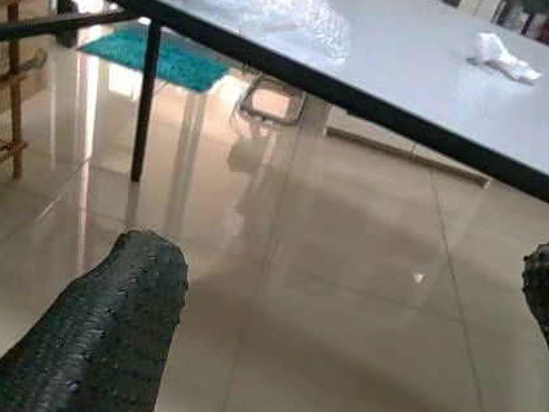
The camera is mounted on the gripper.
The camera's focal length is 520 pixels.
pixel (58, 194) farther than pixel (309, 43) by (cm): 77.4
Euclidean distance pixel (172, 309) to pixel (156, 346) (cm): 1.0
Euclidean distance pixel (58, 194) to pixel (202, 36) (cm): 90.0
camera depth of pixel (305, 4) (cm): 49.2
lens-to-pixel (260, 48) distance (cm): 43.7
